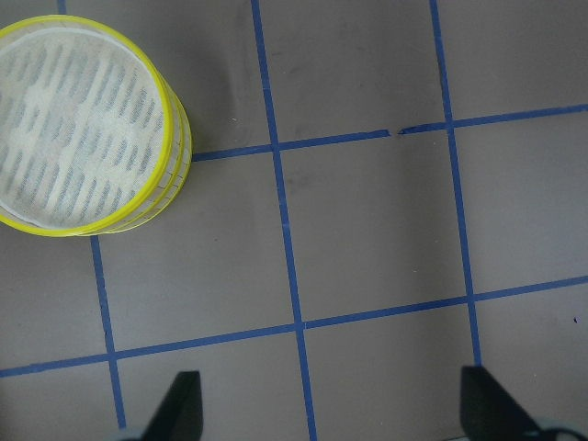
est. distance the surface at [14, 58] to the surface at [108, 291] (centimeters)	28.4
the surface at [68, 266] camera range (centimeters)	53.5
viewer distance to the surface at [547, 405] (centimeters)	59.2
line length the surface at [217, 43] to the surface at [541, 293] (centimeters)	55.1
